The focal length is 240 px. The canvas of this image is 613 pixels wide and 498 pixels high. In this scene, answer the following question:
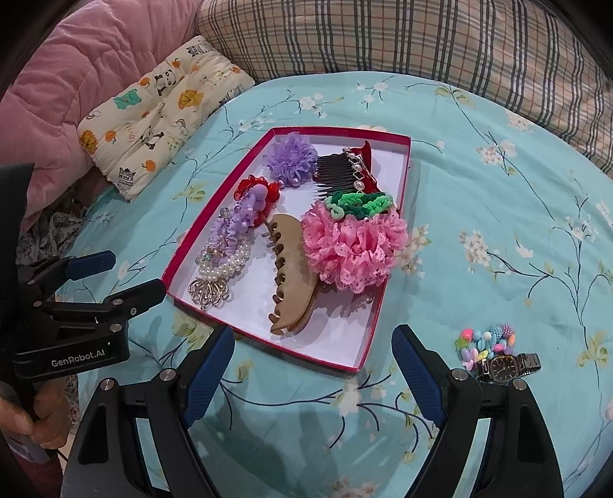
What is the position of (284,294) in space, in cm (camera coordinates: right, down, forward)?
(-2.1, 2.5, 18.3)

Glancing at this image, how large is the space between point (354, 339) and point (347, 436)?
7.8cm

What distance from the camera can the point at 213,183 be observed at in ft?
1.053

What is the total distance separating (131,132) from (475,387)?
60.5 cm

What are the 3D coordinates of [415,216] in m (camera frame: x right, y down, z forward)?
(0.110, -0.049, 0.229)

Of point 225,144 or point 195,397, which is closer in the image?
point 195,397

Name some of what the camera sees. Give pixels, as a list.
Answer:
- bead bracelet [484, 343]
- wristwatch [505, 365]

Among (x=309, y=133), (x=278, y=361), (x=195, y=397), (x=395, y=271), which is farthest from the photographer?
(x=309, y=133)

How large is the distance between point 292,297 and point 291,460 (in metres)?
0.132

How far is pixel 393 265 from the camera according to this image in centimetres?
17.2

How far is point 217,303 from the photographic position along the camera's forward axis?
0.716 ft

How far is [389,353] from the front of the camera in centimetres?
17.0

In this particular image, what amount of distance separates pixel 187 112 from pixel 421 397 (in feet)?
2.053

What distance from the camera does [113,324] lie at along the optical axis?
8.7 cm

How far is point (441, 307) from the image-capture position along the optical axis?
0.182 metres

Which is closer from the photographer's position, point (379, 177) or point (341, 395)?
point (341, 395)

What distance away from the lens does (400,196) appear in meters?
0.247

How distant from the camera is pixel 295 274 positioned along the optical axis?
7.43 inches
